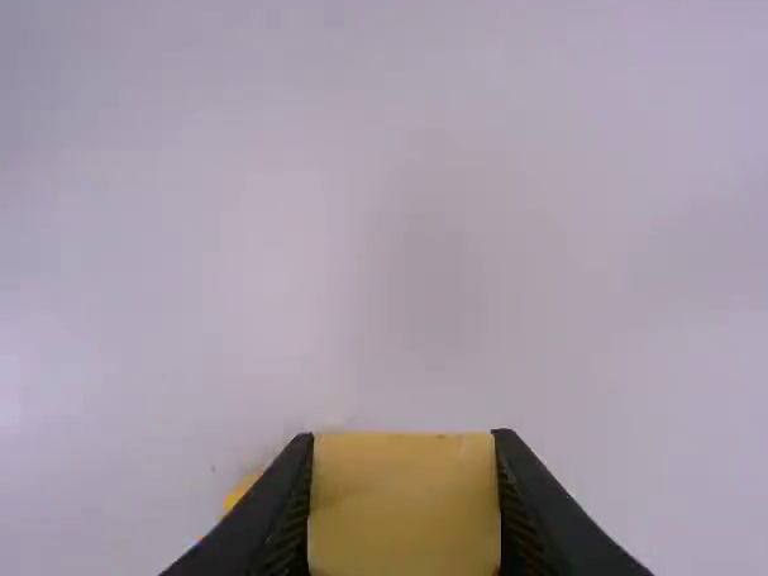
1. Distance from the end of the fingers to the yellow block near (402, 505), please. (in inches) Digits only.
0.6
